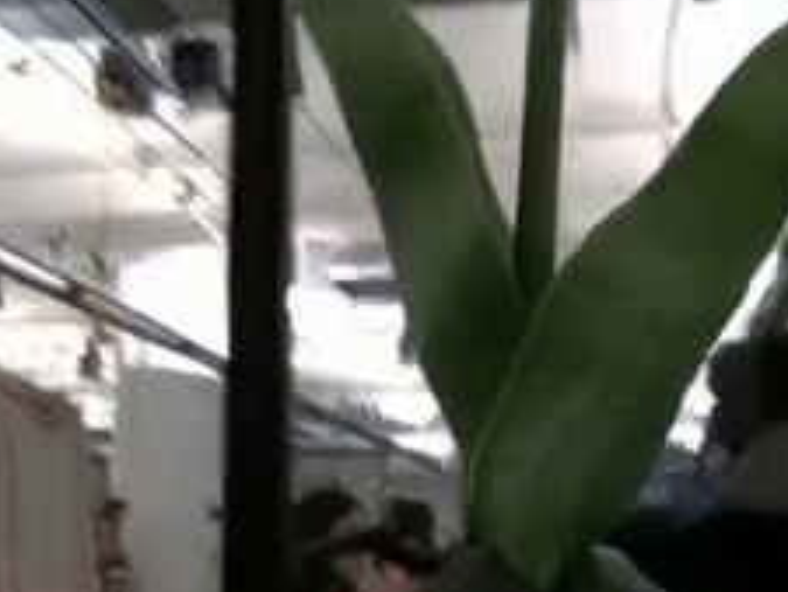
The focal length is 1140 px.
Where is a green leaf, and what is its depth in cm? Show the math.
Location: (408, 117)
Edges: (348, 123), (455, 81)
Apparent span = sqrt((455 - 348)^2 + (123 - 81)^2) = 115 px
Actual span: about 1.2 cm
Distance = focal length * actual span / apparent span = 1140 * 1.2 / 115 = 11.9 cm
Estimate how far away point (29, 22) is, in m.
2.58
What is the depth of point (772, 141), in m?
0.11
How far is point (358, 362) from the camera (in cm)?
452.0
